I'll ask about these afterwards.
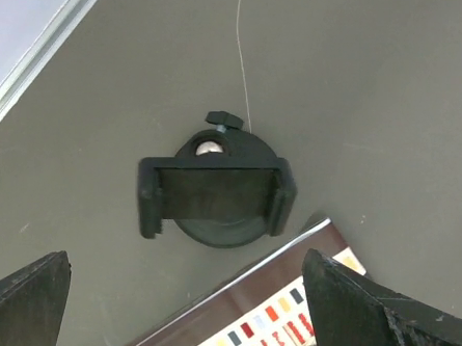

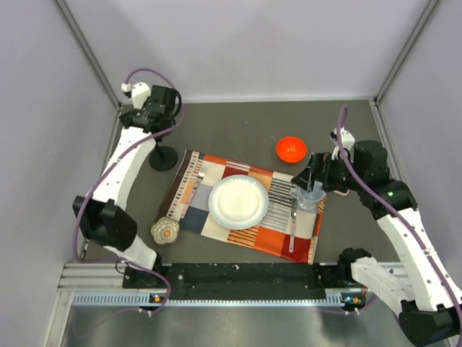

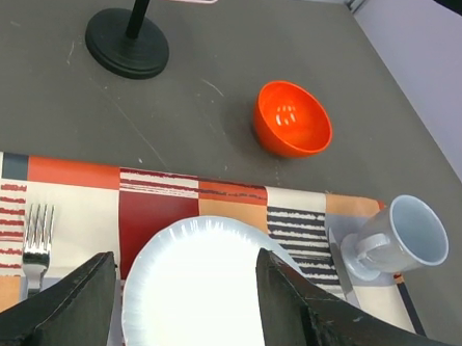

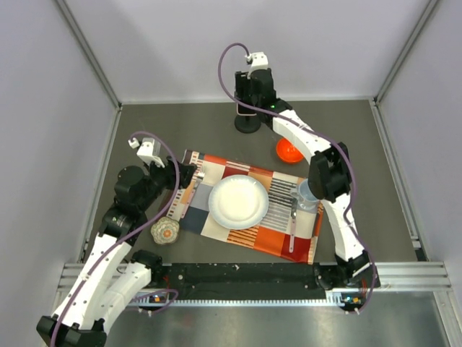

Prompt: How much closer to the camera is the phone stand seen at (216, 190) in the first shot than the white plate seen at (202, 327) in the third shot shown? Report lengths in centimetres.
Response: 20.3 cm

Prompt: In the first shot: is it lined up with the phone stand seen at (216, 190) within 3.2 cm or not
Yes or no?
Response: Yes

